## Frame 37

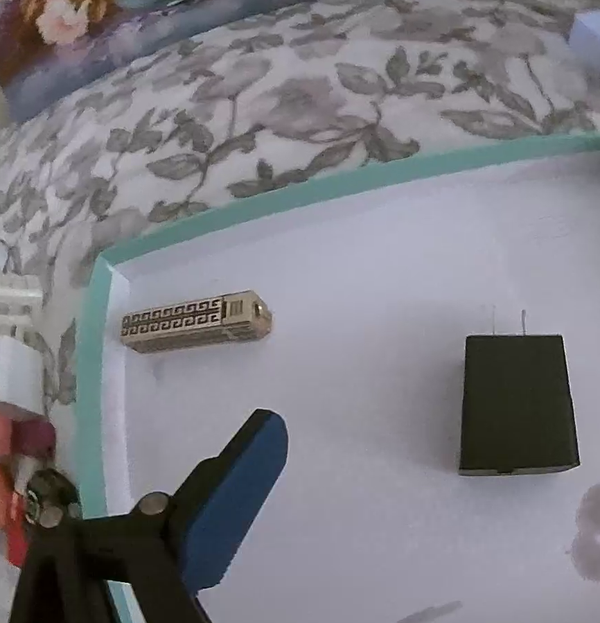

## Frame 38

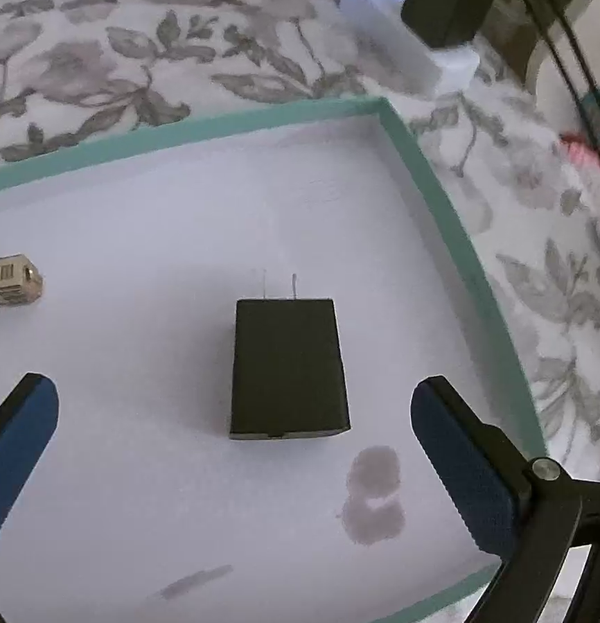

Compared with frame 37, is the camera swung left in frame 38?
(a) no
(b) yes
a
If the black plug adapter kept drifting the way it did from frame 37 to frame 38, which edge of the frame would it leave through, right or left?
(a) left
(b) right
a
